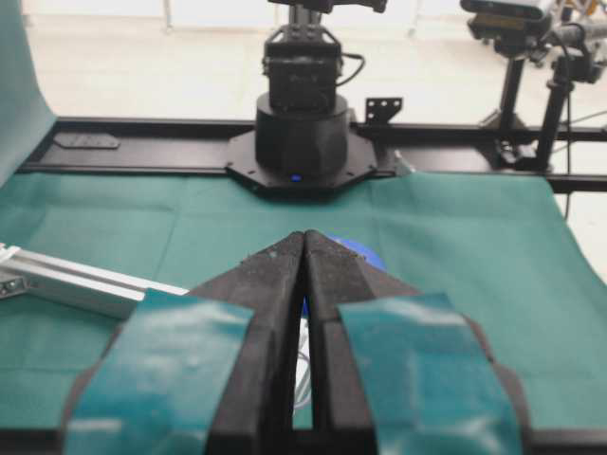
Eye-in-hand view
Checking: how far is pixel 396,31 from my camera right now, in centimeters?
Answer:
Approx. 370.5 cm
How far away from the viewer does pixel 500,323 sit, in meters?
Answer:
Approx. 0.491 m
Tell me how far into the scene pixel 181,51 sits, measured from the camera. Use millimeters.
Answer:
Approx. 3418 mm
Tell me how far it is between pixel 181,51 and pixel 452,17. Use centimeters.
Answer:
Approx. 166.3 cm
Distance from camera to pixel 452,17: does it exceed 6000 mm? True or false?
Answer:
False
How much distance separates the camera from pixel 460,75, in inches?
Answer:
Approx. 124.7 in
